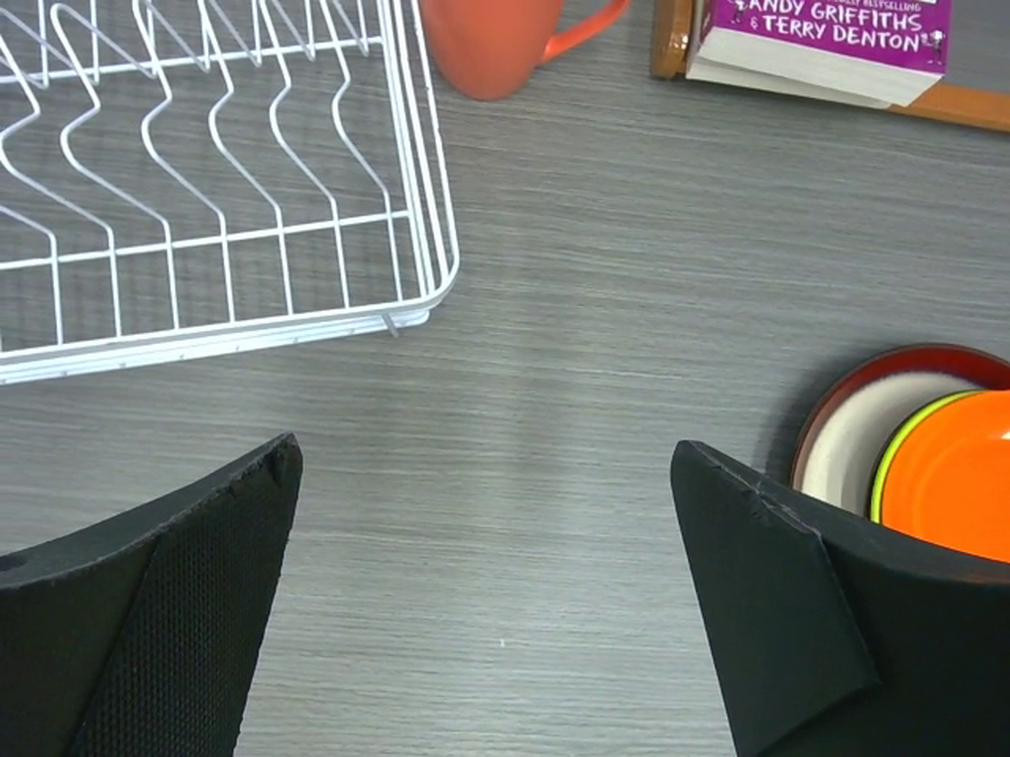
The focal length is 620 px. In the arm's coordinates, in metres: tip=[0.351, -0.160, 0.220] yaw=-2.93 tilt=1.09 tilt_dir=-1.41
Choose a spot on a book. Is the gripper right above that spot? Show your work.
Book: at (875, 54)
Going straight down, the gripper lands at: (463, 490)
Error right in the picture ≈ 0.214 m
Error up in the picture ≈ 0.225 m
Picture right, in the arm's axes = (cos(yaw), sin(yaw)) = (cos(-2.93), sin(-2.93)) = (-0.978, -0.210)
Picture up, in the arm's axes = (-sin(yaw), cos(yaw)) = (0.210, -0.978)
Move = error right × picture right + error up × picture up = 0.214 × (-0.978, -0.210) + 0.225 × (0.210, -0.978) = (-0.162, -0.265) m
New position = tip + move = (0.351, -0.160) + (-0.162, -0.265) = (0.189, -0.425) m
Distance to move = √((-0.162)² + (-0.265)²) = 0.311 m
Lined up (within 0.02 m)? 0.311 ≥ 0.02, so no
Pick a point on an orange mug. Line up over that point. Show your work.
Orange mug: at (485, 43)
Going straight down, the gripper lands at: (463, 490)
Error right in the picture ≈ 0.007 m
Error up in the picture ≈ 0.228 m
Picture right, in the arm's axes = (cos(yaw), sin(yaw)) = (cos(-2.93), sin(-2.93)) = (-0.978, -0.210)
Picture up, in the arm's axes = (-sin(yaw), cos(yaw)) = (0.210, -0.978)
Move = error right × picture right + error up × picture up = 0.007 × (-0.978, -0.210) + 0.228 × (0.210, -0.978) = (0.041, -0.224) m
New position = tip + move = (0.351, -0.160) + (0.041, -0.224) = (0.392, -0.384) m
Distance to move = √(0.041² + (-0.224)²) = 0.228 m
Lined up to begin with (within 0.02 m)? 0.228 ≥ 0.02, so no
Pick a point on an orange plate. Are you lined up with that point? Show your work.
Orange plate: at (949, 473)
Going straight down, the gripper lands at: (463, 490)
Error right in the picture ≈ 0.267 m
Error up in the picture ≈ 0.006 m
Picture right, in the arm's axes = (cos(yaw), sin(yaw)) = (cos(-2.93), sin(-2.93)) = (-0.978, -0.210)
Picture up, in the arm's axes = (-sin(yaw), cos(yaw)) = (0.210, -0.978)
Move = error right × picture right + error up × picture up = 0.267 × (-0.978, -0.210) + 0.006 × (0.210, -0.978) = (-0.260, -0.062) m
New position = tip + move = (0.351, -0.160) + (-0.260, -0.062) = (0.091, -0.222) m
Distance to move = √((-0.260)² + (-0.062)²) = 0.267 m
Lined up (within 0.02 m)? 0.267 ≥ 0.02, so no
